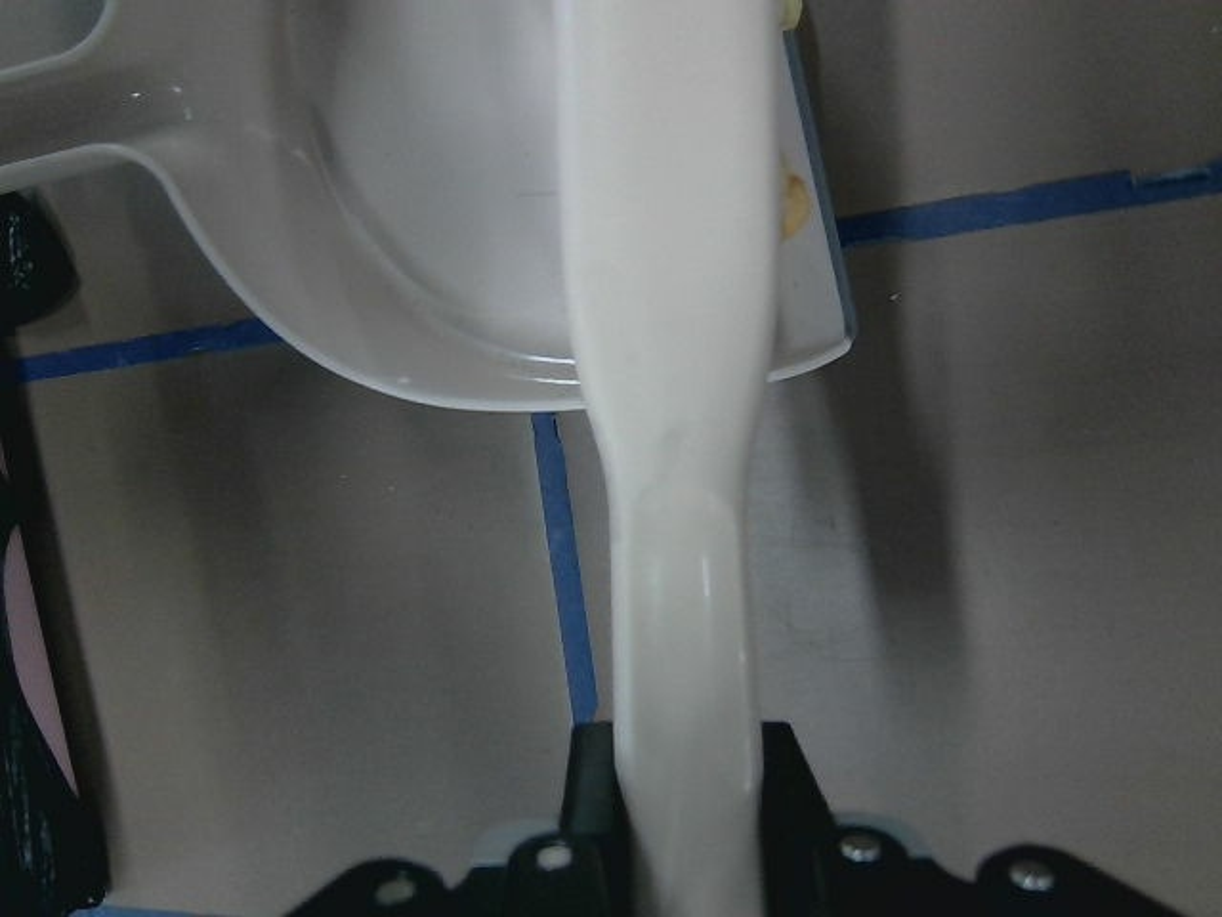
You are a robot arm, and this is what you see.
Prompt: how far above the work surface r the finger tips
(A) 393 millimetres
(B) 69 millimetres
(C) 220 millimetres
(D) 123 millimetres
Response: (D) 123 millimetres

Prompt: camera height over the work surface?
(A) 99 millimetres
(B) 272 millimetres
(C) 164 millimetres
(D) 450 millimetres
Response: (B) 272 millimetres

